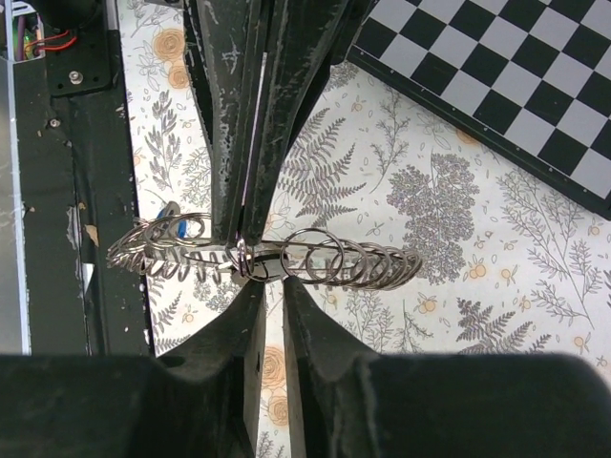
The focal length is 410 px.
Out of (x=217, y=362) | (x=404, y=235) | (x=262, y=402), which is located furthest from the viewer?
(x=404, y=235)

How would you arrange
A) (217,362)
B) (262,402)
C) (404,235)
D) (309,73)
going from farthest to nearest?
(404,235), (262,402), (309,73), (217,362)

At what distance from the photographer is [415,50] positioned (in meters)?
0.424

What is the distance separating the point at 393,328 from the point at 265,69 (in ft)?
1.108

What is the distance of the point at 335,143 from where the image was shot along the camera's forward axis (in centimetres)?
42.9

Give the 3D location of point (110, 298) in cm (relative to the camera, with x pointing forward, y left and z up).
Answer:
(39.9, 19.6, -6.9)

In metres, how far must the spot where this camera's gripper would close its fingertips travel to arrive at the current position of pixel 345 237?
0.270

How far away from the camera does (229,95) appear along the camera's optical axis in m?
0.106

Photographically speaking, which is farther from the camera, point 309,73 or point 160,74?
point 160,74

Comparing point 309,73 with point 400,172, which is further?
point 400,172

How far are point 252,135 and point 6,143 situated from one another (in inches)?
17.56

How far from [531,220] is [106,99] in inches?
17.95

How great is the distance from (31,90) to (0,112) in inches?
1.64

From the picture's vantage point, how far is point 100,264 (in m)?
0.404

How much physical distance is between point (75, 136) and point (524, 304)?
485mm

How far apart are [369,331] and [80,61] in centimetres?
41.7

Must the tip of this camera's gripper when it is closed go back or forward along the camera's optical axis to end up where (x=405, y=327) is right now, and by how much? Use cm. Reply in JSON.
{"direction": "forward", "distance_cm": 25.1}

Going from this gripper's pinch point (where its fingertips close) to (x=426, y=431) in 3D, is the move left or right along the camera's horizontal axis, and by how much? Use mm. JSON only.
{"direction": "right", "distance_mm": 21}

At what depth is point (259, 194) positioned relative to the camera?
116 millimetres

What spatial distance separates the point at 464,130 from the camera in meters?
0.420

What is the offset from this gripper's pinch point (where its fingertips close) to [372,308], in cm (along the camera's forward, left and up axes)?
(25.3, -7.6, -5.7)

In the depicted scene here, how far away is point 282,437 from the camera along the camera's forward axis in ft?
1.251

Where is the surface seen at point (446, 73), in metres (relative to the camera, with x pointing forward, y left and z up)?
(0.420, -0.139, 0.154)

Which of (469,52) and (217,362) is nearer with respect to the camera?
(217,362)

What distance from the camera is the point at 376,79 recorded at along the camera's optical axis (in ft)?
1.445

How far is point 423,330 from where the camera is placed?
399 millimetres

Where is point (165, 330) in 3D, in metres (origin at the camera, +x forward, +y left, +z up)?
(0.396, 0.138, -0.100)
